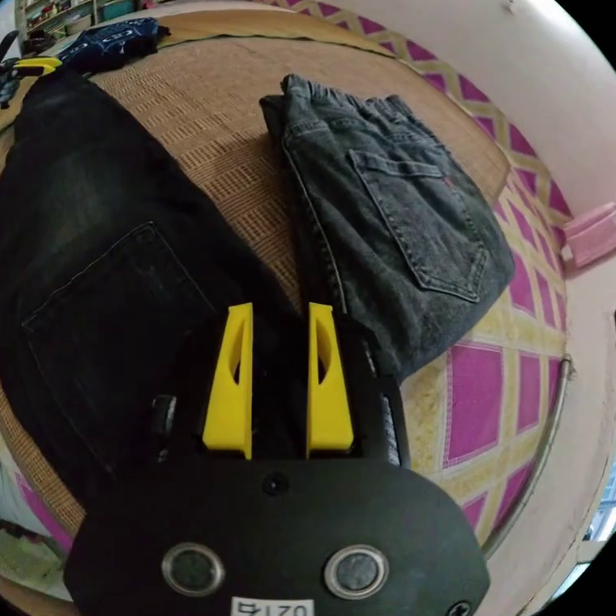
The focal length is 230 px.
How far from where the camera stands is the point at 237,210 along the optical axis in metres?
0.228

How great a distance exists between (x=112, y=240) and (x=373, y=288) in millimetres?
244

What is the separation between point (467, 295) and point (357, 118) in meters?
0.228

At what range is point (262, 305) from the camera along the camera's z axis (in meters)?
0.189

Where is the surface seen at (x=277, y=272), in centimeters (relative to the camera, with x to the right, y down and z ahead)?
(-3.0, -3.5, 22.4)

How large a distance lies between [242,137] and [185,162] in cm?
9.2

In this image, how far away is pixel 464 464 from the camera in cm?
24.5

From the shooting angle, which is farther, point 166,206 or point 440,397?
point 440,397

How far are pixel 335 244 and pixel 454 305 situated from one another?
12.8cm

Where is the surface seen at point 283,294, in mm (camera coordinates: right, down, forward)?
(-21, -12, 196)

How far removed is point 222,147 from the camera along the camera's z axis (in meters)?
0.244

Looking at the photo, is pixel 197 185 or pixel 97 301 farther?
pixel 197 185

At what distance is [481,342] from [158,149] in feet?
1.726

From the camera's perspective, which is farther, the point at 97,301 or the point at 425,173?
the point at 425,173

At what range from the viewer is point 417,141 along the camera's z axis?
0.243 metres

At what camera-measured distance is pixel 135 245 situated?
170mm

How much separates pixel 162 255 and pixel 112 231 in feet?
0.222

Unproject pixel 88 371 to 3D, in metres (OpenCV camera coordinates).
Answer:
(-0.181, 0.054, 0.132)

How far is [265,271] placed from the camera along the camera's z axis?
19.2cm

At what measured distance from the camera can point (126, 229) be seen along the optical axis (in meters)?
0.170

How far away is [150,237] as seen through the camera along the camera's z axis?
176 millimetres
